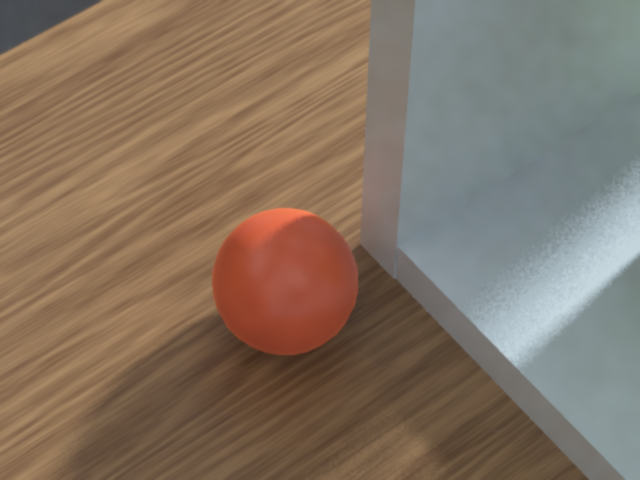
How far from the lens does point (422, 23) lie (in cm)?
39.7

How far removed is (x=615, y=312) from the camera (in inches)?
17.94

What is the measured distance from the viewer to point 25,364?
463 millimetres

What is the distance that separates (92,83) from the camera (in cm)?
52.3

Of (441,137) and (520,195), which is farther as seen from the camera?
(520,195)

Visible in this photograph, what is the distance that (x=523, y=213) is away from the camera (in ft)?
1.559

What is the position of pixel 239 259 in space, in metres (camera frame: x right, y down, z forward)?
(-0.021, 0.005, 0.441)

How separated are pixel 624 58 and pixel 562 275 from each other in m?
0.067

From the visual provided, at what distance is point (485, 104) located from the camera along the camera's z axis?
0.445 m

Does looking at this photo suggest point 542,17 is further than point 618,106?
No

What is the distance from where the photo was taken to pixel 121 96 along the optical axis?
20.47 inches

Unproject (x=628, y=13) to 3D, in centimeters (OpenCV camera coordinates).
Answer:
(8.5, -6.2, 46.2)

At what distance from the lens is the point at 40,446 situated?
0.448 metres

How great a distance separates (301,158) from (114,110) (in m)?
0.061

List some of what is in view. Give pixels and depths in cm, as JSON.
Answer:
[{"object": "ball", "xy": [285, 281], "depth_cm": 43.6}]

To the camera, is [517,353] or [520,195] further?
[520,195]

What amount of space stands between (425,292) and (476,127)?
50 mm
